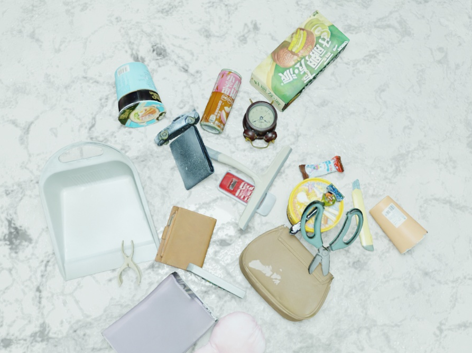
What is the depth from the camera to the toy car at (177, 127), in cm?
111.9
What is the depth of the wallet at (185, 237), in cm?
107.8
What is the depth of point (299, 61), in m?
1.142
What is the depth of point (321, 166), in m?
1.133
